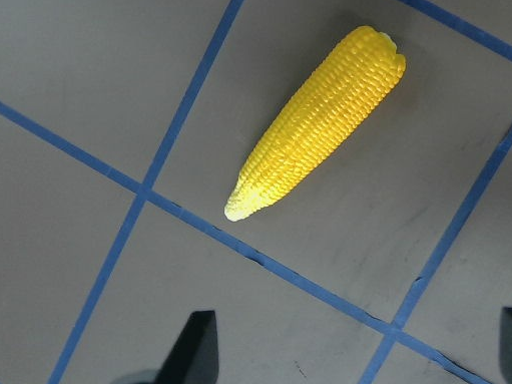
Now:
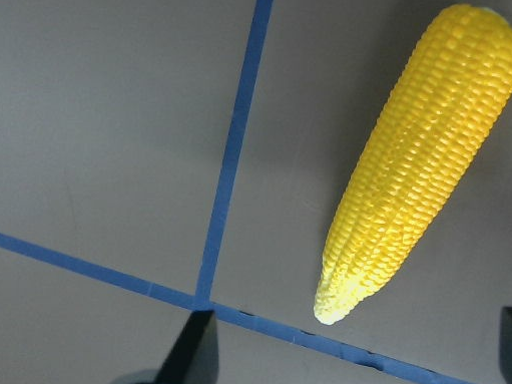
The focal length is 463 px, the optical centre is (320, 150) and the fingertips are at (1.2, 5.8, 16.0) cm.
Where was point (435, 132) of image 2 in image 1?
[329, 105]
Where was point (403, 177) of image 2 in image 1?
[303, 129]
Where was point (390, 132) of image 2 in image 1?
[302, 98]
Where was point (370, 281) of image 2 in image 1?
[266, 194]
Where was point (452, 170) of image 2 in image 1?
[336, 133]
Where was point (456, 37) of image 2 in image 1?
[357, 47]
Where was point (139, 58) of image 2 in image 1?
[143, 0]
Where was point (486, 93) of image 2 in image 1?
[367, 88]
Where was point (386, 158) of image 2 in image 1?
[295, 114]
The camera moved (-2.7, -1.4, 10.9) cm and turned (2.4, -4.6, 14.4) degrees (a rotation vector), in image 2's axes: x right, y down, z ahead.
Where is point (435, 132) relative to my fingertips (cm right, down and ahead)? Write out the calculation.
In image 1: (329, 105)
Lens distortion: small
With the camera's turn undone = (329, 105) rotated by (-2.4, 4.6, -14.4) degrees = (357, 119)
Shift in x = 357 − 435 = -78 px
Pixels from centre = 357 − 320 = 37 px
Depth = (focal length × move right − pixels from centre × move ahead) ÷ shift = (463 × (-2.7) − 37 × 10.9) ÷ (-78) = (-1250.1 − 403.3) ÷ (-78) = -1653.4 ÷ (-78) = 21.2 cm
Right of the camera = (x − centre x) × depth ÷ focal length = (435 − 320) × 21.2 ÷ 463 = 5.3 cm
Down from the camera = (y − centre y) × depth ÷ focal length = (132 − 150) × 21.2 ÷ 463 = -0.8 cm
Offset = (right, down, depth) − fingertips = (5.3, -0.8, 21.2) − (1.2, 5.8, 16.0) = (4.1, -6.6, 5.2) cm
Between the fingers? no
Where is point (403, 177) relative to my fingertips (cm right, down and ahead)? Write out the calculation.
In image 1: (303, 129)
Lens distortion: small
With the camera's turn undone = (303, 129) rotated by (-2.4, 4.6, -14.4) degrees = (338, 148)
Shift in x = 338 − 403 = -65 px
Pixels from centre = 338 − 320 = 18 px
Depth = (focal length × move right − pixels from centre × move ahead) ÷ shift = (463 × (-2.7) − 18 × 10.9) ÷ (-65) = (-1250.1 − 196.2) ÷ (-65) = -1446.3 ÷ (-65) = 22.3 cm
Right of the camera = (x − centre x) × depth ÷ focal length = (403 − 320) × 22.3 ÷ 463 = 4.0 cm
Down from the camera = (y − centre y) × depth ÷ focal length = (177 − 150) × 22.3 ÷ 463 = 1.3 cm
Offset = (right, down, depth) − fingertips = (4.0, 1.3, 22.3) − (1.2, 5.8, 16.0) = (2.8, -4.5, 6.3) cm
Between the fingers? no
